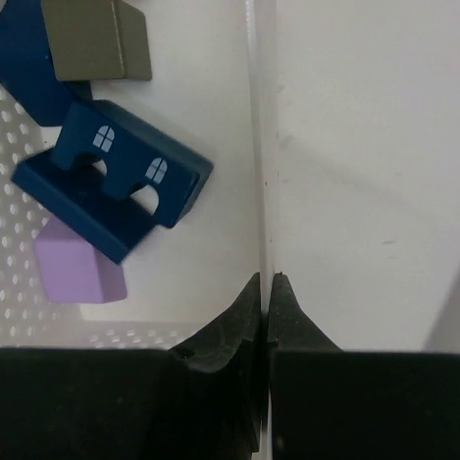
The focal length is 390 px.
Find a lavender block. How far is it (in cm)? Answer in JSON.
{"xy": [78, 270], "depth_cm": 23.7}
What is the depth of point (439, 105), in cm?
34.3
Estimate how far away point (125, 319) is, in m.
0.269
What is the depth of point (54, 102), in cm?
21.1
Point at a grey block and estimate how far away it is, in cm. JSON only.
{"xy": [95, 40], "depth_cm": 18.6}
